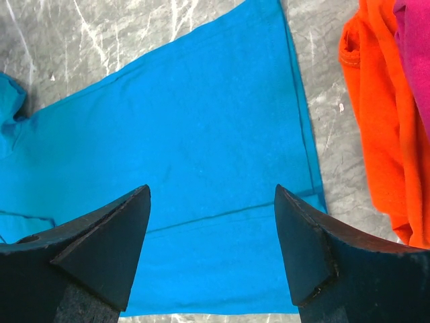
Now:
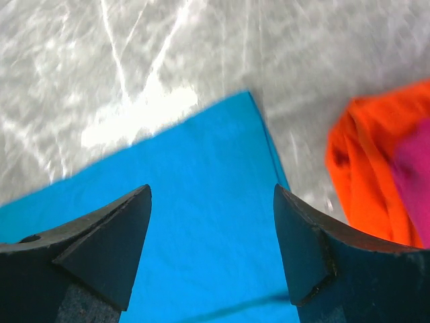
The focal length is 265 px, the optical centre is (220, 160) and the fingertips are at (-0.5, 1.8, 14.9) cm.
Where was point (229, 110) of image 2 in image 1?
[257, 7]
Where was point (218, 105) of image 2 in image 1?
[247, 2]
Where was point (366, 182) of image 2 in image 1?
[375, 69]
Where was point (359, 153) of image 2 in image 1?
[369, 37]
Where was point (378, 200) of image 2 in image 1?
[386, 88]
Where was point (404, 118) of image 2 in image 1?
out of view
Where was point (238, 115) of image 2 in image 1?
[264, 12]
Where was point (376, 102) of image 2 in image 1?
out of view
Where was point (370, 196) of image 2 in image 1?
[378, 85]
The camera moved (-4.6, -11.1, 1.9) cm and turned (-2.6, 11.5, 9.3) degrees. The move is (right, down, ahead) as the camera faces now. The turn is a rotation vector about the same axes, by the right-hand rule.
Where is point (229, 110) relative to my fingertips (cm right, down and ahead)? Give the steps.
Same point in image 1: (257, 7)
Lens distortion: small
Without the rotation = (257, 7) rotated by (2.6, -11.5, -9.3) degrees = (177, -9)
Parallax in y = -9 - 110 = -119 px
Pixels from centre = -9 - 160 = -169 px
Depth = (focal length · move down - pixels from centre · move ahead) / parallax = (265 · (-11.1) - (-169) · 1.9) / (-119) = (-2941.5 - (-321.1)) / (-119) = -2620.4 / (-119) = 22.0 cm
Right of the camera = (x - centre x) · depth / focal length = (229 - 220) · 22.0 / 265 = 0.7 cm
Down from the camera = (y - centre y) · depth / focal length = (110 - 160) · 22.0 / 265 = -4.2 cm
From the fingertips = (right, down, depth) - fingertips = (0.7, -4.2, 22.0) - (-0.5, 1.8, 14.9) = (1.2, -6.0, 7.1) cm
If I closed now, would that point be between the fingertips? no
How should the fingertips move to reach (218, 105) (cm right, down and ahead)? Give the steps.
Same point in image 1: (247, 2)
Lens distortion: small
Without the rotation = (247, 2) rotated by (2.6, -11.5, -9.3) degrees = (166, -14)
Parallax in y = -14 - 105 = -119 px
Pixels from centre = -14 - 160 = -174 px
Depth = (focal length · move down - pixels from centre · move ahead) / parallax = (265 · (-11.1) - (-174) · 1.9) / (-119) = (-2941.5 - (-330.6)) / (-119) = -2610.9 / (-119) = 21.9 cm
Right of the camera = (x - centre x) · depth / focal length = (218 - 220) · 21.9 / 265 = -0.2 cm
Down from the camera = (y - centre y) · depth / focal length = (105 - 160) · 21.9 / 265 = -4.5 cm
From the fingertips = (right, down, depth) - fingertips = (-0.2, -4.5, 21.9) - (-0.5, 1.8, 14.9) = (0.3, -6.3, 7.0) cm
If I closed now, would that point be between the fingertips? no
